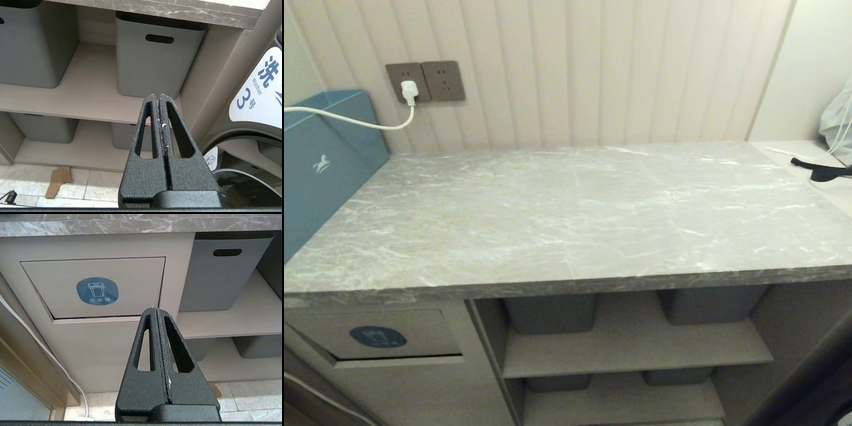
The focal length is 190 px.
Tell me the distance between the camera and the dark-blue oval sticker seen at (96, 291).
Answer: It's roughly 47.2 cm from the lens.
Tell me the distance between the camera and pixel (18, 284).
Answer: It's roughly 42.6 cm from the lens.
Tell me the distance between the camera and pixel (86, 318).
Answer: It's roughly 55.4 cm from the lens.
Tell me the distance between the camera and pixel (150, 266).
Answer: It's roughly 42.4 cm from the lens.
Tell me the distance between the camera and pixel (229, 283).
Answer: It's roughly 62.8 cm from the lens.
